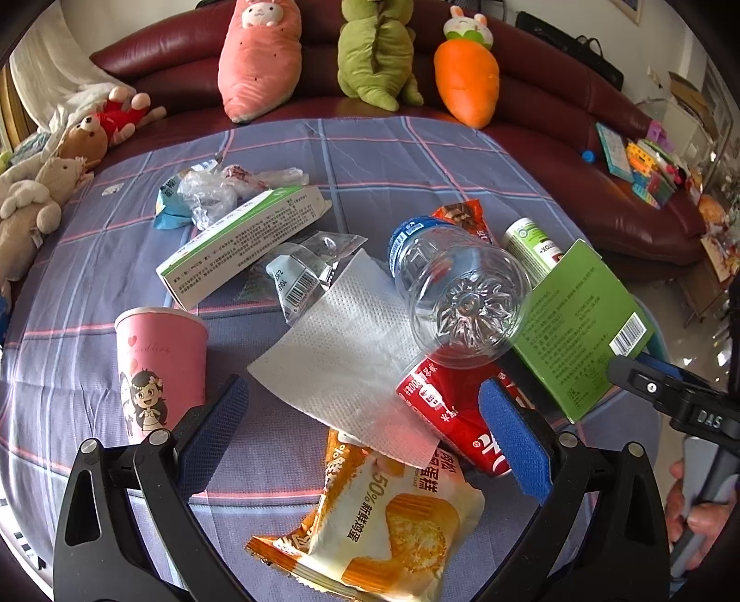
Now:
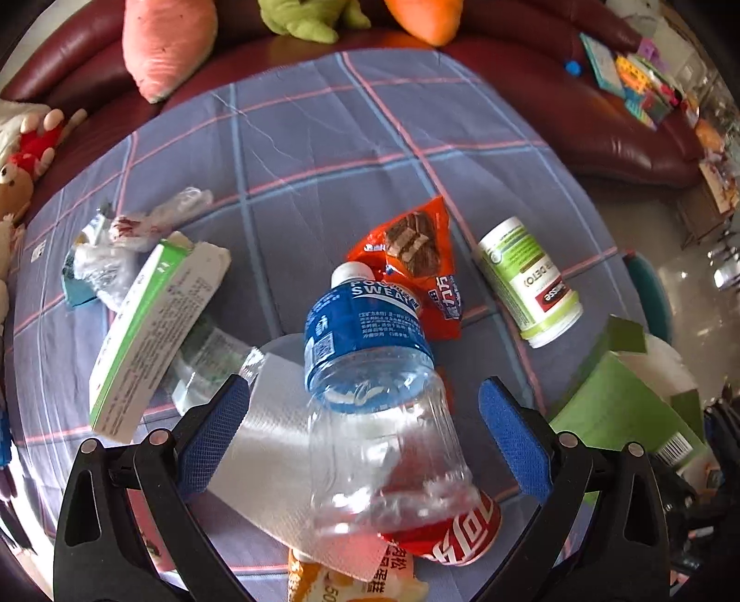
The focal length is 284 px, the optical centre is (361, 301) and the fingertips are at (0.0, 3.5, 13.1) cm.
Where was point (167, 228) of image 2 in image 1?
[270, 186]
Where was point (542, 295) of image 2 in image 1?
[554, 256]
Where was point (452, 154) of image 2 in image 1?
[483, 193]
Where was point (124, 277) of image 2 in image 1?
[226, 204]
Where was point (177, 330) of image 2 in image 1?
[282, 232]
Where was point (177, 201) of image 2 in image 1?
[281, 173]
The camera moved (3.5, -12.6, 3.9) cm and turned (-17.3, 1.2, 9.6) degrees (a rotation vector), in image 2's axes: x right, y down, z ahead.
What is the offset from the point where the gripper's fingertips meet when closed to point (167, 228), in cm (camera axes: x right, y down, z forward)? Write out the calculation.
Same point in image 1: (270, 186)
Lens distortion: large, but it mostly cancels out here
With the camera's turn undone = (270, 186) rotated by (17.3, -1.2, -9.6) degrees = (216, 90)
Disparity in y = 90 - 228 = -138 px
Pixels from centre = 90 - 301 = -211 px
Depth = (focal length · move down - pixels from centre · move ahead) / disparity = (284 · (-12.6) - (-211) · 3.9) / (-138) = (-3578.4 - (-822.9)) / (-138) = -2755.5 / (-138) = 20.0 cm
Right of the camera ≈ -16.9 cm
Down from the camera ≈ -6.4 cm
Offset = (right, down, depth) - fingertips = (-16.9, -6.4, 20.0) - (0.0, 3.5, 13.1) = (-16.9, -9.9, 6.9) cm
Would closing now pinch that exact spot? no
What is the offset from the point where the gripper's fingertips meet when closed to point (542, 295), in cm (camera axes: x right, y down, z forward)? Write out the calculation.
Same point in image 1: (554, 256)
Lens distortion: too large to triangulate
Estimated depth ≈ 16.3 cm
Right of the camera ≈ 12.2 cm
Down from the camera ≈ -0.4 cm
Offset = (right, down, depth) - fingertips = (12.2, -0.4, 16.3) - (0.0, 3.5, 13.1) = (12.2, -3.9, 3.2) cm
Would closing now pinch that exact spot? no
